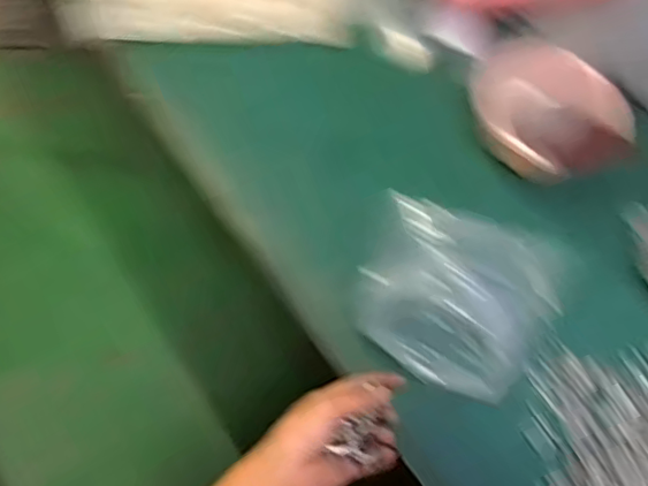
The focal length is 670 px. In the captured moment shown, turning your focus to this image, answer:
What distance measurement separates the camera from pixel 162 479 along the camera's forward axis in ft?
4.548

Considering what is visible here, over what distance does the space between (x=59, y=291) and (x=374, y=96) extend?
3.017 feet

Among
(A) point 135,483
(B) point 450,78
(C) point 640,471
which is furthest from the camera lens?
(A) point 135,483

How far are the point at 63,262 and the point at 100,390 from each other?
0.964 feet

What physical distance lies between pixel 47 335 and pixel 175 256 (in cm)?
32.6

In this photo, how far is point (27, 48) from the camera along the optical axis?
1.468m

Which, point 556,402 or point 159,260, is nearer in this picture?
point 556,402

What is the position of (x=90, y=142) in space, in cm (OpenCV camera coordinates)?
(-50.6, -21.8, 145.0)

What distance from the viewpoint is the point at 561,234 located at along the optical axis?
81.6cm

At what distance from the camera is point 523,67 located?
846 mm

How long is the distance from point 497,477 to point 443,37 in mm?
552

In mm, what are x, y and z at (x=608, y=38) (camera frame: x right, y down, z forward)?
(394, -283, 924)

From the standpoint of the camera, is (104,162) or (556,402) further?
(104,162)

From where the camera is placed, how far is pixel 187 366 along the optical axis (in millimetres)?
1447

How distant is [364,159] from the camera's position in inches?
36.47

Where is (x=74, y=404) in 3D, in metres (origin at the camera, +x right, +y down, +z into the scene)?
(-0.535, 0.347, 1.434)

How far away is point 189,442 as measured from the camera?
1409mm

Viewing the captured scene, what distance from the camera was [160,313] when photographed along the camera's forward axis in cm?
146.6

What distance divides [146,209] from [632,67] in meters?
0.992

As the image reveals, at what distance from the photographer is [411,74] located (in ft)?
2.874

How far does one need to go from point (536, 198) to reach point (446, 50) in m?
0.227

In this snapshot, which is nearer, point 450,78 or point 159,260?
point 450,78

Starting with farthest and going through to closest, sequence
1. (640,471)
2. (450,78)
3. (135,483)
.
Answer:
1. (135,483)
2. (450,78)
3. (640,471)
